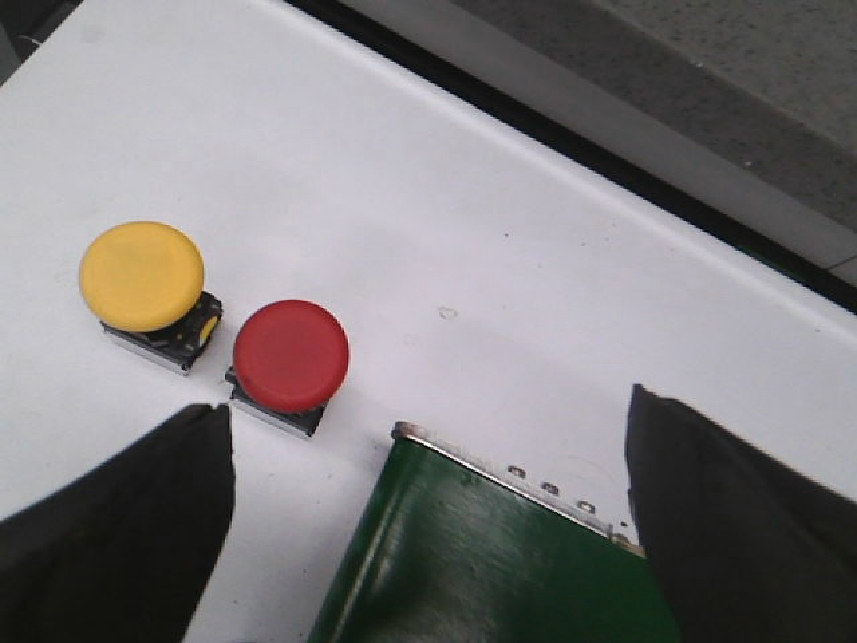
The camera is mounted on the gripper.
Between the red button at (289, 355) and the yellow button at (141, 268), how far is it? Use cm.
5.7 cm

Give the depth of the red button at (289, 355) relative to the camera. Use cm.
22.2 cm

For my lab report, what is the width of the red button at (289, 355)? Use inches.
1.5 in

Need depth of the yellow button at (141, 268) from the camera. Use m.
0.221 m

